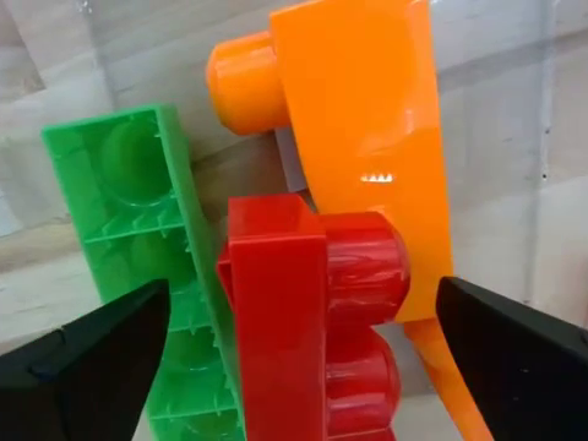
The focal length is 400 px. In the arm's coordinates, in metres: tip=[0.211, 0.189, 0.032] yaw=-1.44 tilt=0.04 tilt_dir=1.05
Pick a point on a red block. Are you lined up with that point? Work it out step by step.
Red block: at (314, 268)
Where the gripper would land: (307, 293)
Error right in the image ~ 0.000 m
Error up in the image ~ 0.020 m
Image right, in the arm's axes = (cos(yaw), sin(yaw)) = (cos(-1.44), sin(-1.44)) = (0.130, -0.991)
Image up, in the arm's axes = (-sin(yaw), cos(yaw)) = (0.991, 0.130)
Move = error right * image right + error up * image up = 0.000 * (0.130, -0.991) + 0.020 * (0.991, 0.130) = (0.020, 0.003) m
New position = tip + move = (0.211, 0.189) + (0.020, 0.003) = (0.231, 0.192) m
Length of the move = sqrt(0.020**2 + 0.003**2) = 0.02022 m
Lined up (within 0.02 m)? 0.02022 >= 0.02, so no
